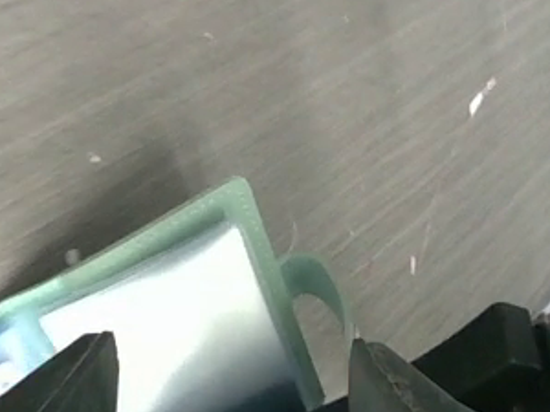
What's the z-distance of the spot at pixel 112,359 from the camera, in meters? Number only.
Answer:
0.139
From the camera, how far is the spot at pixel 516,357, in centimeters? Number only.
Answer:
20.6
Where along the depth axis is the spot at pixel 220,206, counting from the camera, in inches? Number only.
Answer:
8.9
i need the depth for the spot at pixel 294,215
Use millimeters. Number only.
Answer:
297
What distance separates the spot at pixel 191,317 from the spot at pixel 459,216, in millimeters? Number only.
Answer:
198
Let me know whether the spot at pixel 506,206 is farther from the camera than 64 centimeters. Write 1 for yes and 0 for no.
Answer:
0
